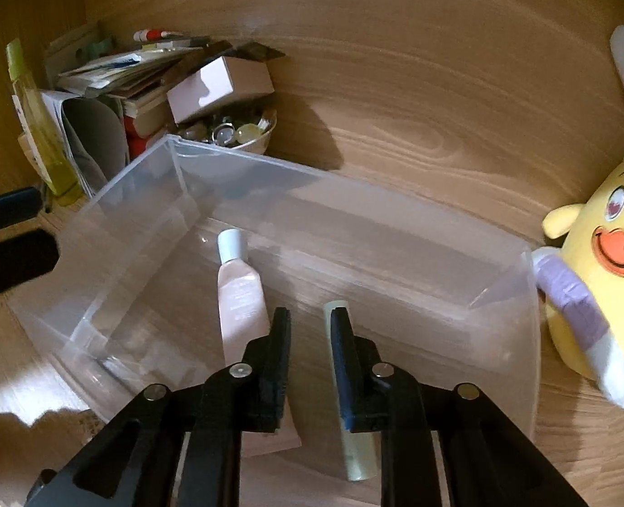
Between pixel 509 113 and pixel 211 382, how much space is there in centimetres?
26.4

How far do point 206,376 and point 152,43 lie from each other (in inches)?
12.27

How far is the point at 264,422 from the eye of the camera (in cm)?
6.7

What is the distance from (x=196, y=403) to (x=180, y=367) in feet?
0.33

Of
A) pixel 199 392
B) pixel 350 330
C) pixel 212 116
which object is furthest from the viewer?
pixel 212 116

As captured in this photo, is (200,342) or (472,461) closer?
(472,461)

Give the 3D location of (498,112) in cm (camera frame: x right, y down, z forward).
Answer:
(15.4, -11.5, 17.2)

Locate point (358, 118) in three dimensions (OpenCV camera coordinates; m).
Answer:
(0.043, -0.124, 0.235)

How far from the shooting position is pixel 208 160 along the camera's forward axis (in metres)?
0.17

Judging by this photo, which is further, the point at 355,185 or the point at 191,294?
the point at 191,294

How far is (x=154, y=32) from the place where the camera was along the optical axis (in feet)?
0.67

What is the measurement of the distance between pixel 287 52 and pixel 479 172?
20.9 cm

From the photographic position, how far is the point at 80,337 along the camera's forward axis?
0.14 metres

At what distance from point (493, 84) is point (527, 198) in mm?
115

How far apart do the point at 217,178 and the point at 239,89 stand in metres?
0.08

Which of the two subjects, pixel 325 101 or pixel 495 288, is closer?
pixel 495 288

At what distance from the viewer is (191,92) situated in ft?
0.63

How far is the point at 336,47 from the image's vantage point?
19.1 centimetres

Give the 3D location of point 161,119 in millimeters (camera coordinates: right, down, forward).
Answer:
(-144, -127, 218)

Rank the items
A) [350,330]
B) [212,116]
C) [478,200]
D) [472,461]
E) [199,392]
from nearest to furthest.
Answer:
1. [472,461]
2. [199,392]
3. [350,330]
4. [212,116]
5. [478,200]

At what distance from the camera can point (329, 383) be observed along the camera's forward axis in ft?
0.51

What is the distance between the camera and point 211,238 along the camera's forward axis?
0.22 meters

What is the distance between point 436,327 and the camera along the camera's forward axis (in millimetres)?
176
